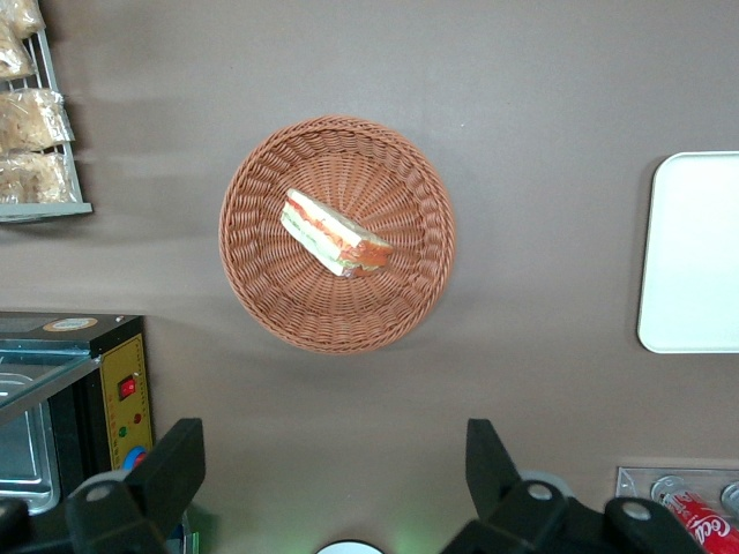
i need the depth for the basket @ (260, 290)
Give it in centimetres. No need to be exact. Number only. 59
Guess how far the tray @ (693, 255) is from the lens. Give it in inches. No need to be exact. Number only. 23
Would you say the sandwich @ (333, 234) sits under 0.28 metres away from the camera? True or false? False
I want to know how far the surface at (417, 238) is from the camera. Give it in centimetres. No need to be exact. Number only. 58
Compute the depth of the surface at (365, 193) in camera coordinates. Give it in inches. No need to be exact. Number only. 23
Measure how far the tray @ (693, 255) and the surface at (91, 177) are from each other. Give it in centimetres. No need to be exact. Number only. 81
